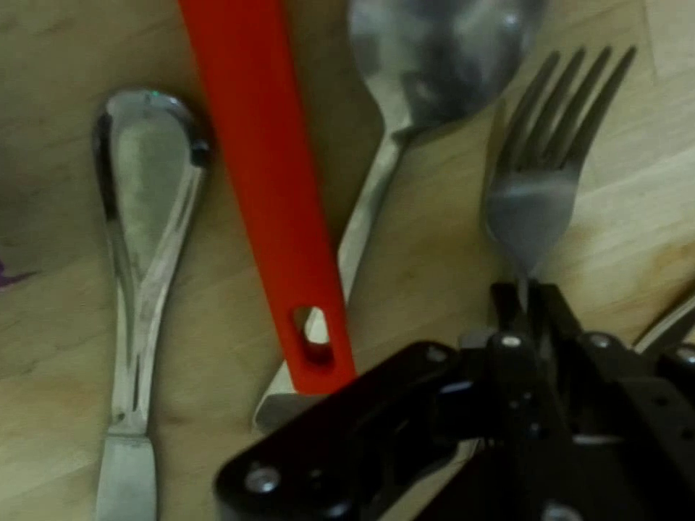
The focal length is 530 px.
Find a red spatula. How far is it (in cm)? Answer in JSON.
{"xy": [262, 166], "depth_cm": 12.5}
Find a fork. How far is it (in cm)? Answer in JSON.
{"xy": [536, 199], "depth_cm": 15.1}
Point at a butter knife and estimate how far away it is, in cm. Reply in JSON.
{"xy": [127, 464], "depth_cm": 18.9}
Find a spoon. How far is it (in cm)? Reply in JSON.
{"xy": [451, 58], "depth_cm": 11.9}
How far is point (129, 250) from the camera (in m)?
0.140
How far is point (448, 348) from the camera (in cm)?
12.2
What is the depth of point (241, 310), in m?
0.162
